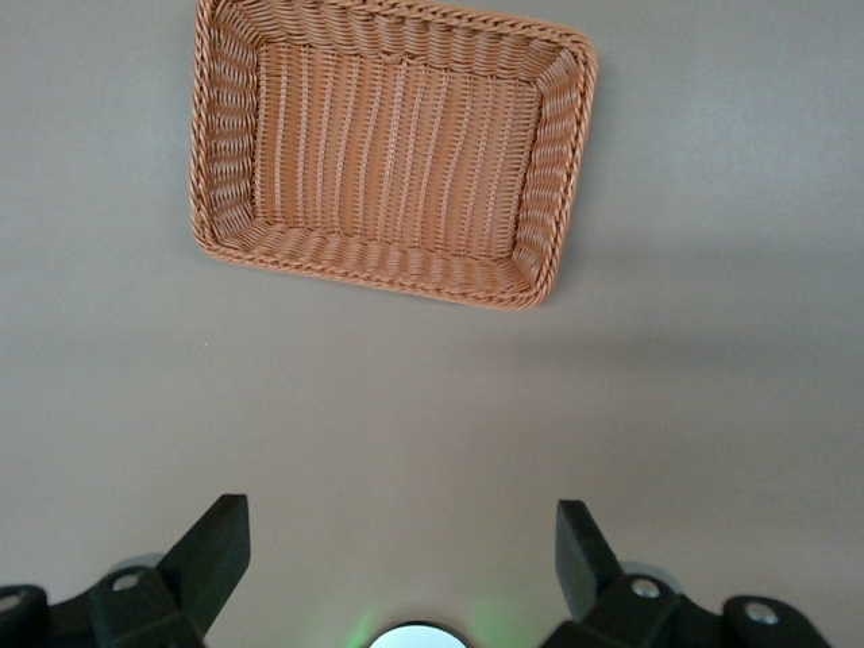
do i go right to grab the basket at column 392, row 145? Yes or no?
No
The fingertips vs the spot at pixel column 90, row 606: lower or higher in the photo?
Higher
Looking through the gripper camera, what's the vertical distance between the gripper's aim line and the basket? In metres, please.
0.212 m up
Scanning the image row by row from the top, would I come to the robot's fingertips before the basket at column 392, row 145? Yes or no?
No
